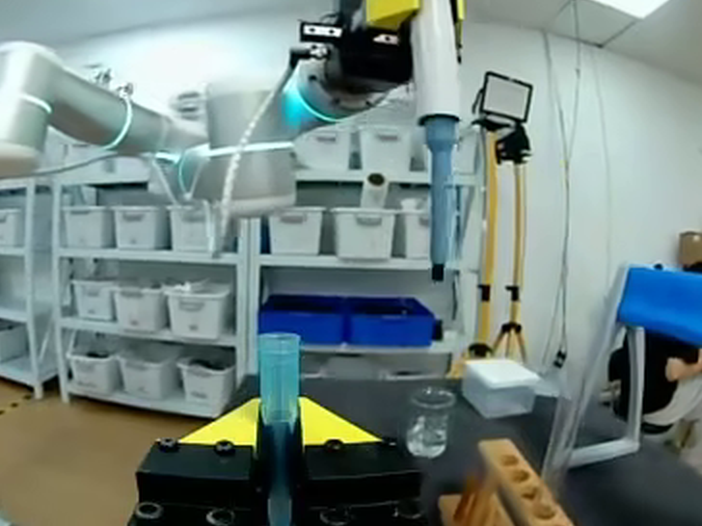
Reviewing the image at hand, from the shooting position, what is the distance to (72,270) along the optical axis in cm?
233.3

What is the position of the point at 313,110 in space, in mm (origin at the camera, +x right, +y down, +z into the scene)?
(-40, -175, 445)

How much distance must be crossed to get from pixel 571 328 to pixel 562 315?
0.148 m

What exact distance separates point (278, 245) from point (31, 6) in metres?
2.443

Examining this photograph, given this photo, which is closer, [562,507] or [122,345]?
[562,507]

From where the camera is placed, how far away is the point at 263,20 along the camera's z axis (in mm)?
2387

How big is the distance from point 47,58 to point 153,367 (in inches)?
74.43

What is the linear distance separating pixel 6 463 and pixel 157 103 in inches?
93.70

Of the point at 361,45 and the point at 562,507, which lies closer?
the point at 361,45

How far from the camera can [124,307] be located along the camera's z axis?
1875 millimetres

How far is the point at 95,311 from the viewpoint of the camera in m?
1.997

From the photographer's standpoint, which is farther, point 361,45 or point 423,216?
point 423,216

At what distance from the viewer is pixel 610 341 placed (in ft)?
1.437

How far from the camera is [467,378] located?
28.38 inches

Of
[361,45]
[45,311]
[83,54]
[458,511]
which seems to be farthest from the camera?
[83,54]

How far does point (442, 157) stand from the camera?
217 mm

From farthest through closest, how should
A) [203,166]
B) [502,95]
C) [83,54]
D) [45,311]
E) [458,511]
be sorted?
[83,54]
[45,311]
[502,95]
[203,166]
[458,511]

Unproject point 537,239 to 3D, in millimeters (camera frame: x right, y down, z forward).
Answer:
(1246, -146, 2508)

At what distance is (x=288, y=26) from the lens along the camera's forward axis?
7.860 ft

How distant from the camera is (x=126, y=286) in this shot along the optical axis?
190.4 cm

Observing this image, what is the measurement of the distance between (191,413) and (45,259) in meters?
1.572

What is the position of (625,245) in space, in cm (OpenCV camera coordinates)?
(207.8, -11.4, 253.9)

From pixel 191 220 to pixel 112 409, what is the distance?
1252 mm
